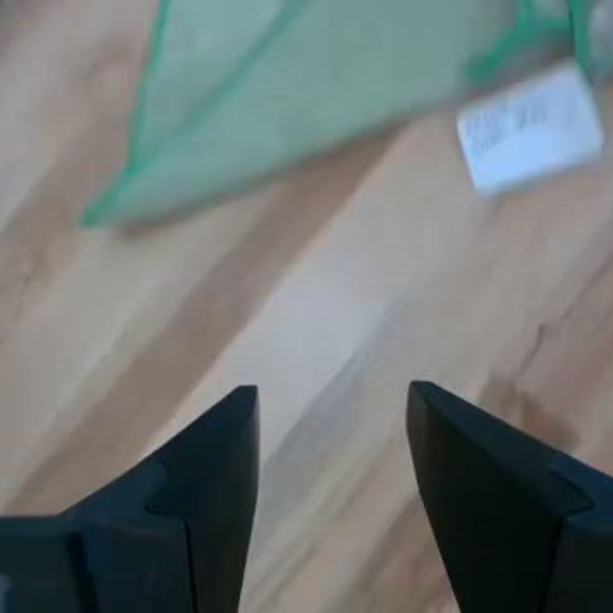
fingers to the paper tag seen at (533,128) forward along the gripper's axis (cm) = 14.4
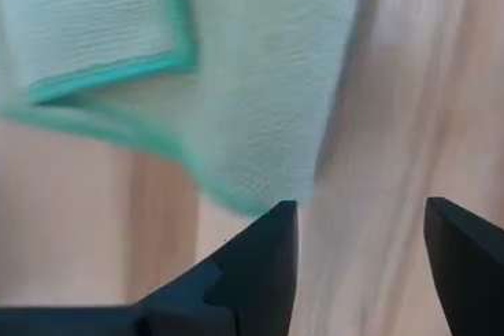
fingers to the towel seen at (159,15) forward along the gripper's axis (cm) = 5.3
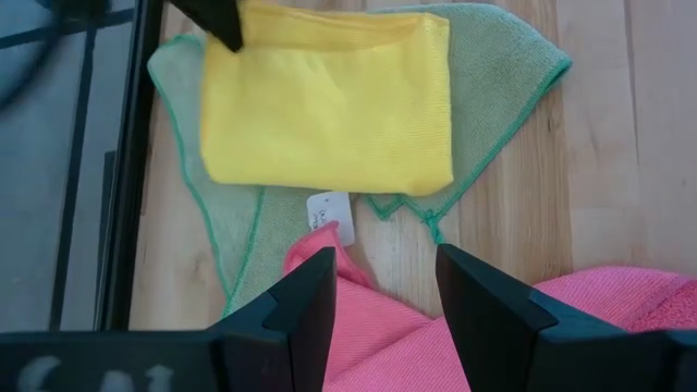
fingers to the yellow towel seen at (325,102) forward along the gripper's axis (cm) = 19.7
